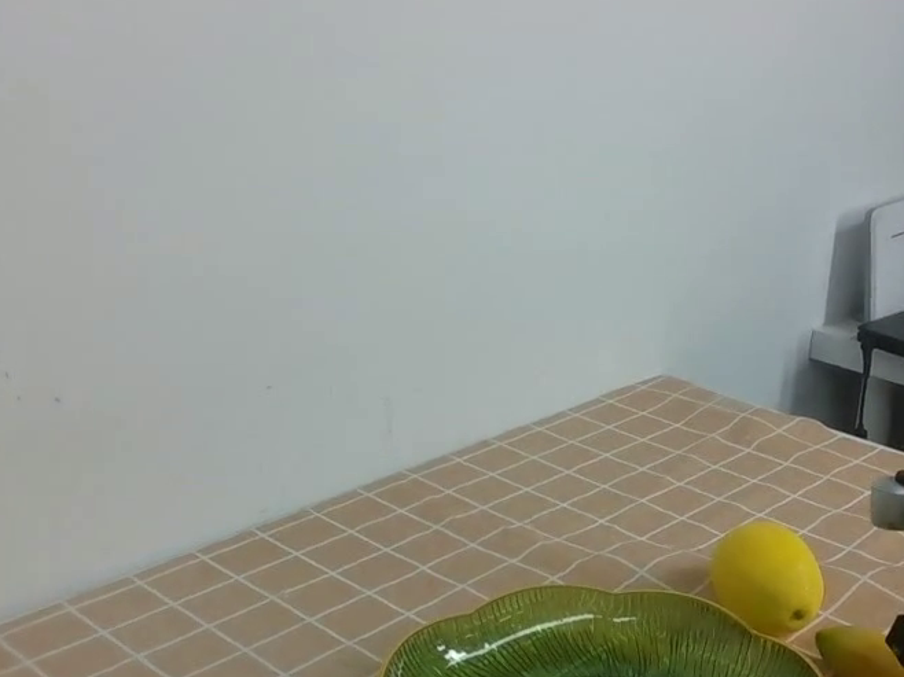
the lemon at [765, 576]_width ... 74 millimetres.
